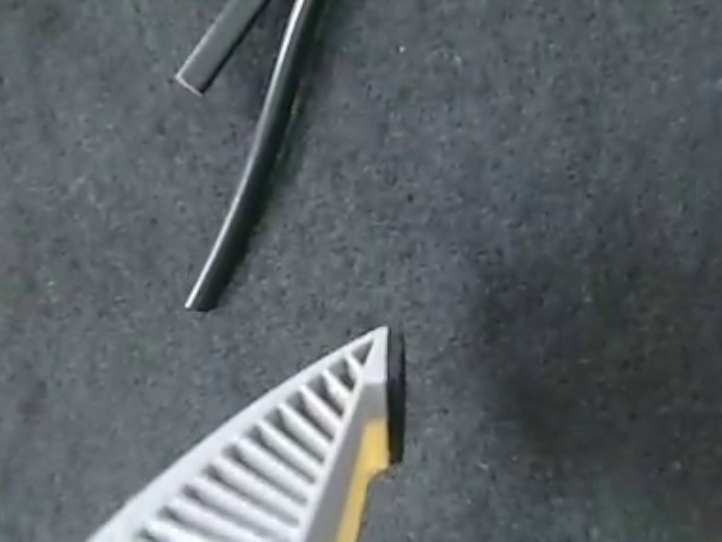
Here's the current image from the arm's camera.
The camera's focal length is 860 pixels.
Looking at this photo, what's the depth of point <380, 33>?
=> 14.5 cm.
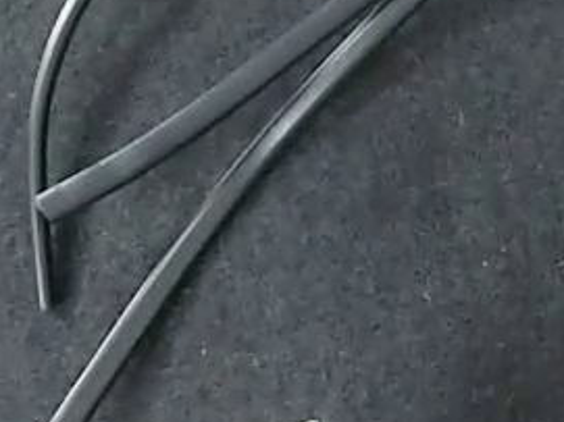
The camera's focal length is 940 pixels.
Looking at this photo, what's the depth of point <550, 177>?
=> 15.8 cm.
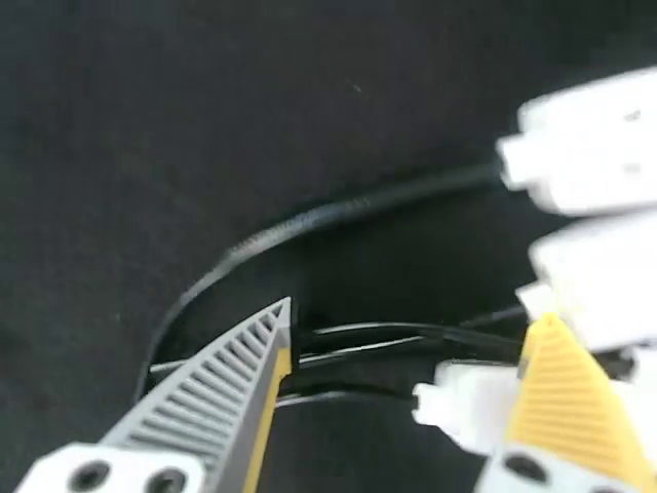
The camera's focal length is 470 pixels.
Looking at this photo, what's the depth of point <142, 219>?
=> 12.5 cm.
